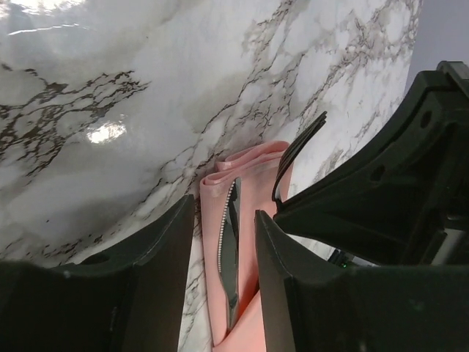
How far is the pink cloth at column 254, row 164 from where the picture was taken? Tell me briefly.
Looks like 19.7 cm.
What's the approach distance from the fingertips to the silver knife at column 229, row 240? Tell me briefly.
Approx. 1.6 cm.
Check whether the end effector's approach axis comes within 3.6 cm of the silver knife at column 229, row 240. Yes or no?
No
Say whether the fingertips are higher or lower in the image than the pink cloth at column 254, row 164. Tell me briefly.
In the image, the fingertips appear lower than the pink cloth at column 254, row 164.
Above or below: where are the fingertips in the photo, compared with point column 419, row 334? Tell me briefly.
The fingertips appear above point column 419, row 334 in the photo.
